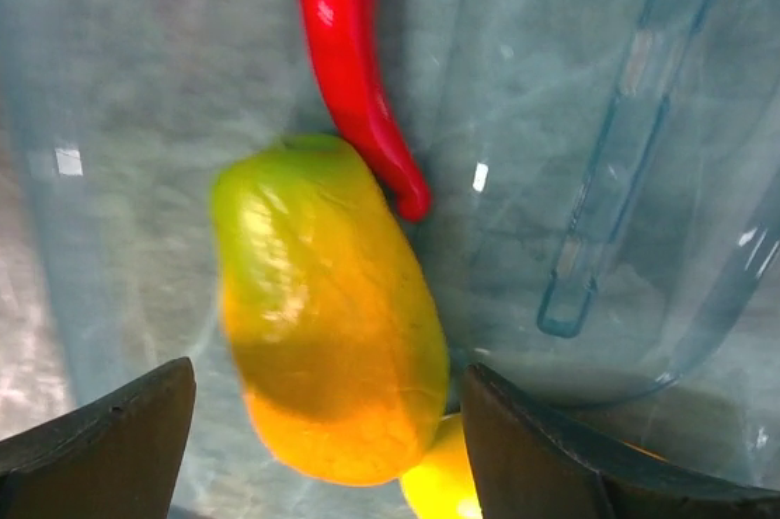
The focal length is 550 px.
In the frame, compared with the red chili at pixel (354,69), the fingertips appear lower.
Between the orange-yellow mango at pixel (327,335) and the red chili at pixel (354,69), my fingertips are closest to the orange-yellow mango.
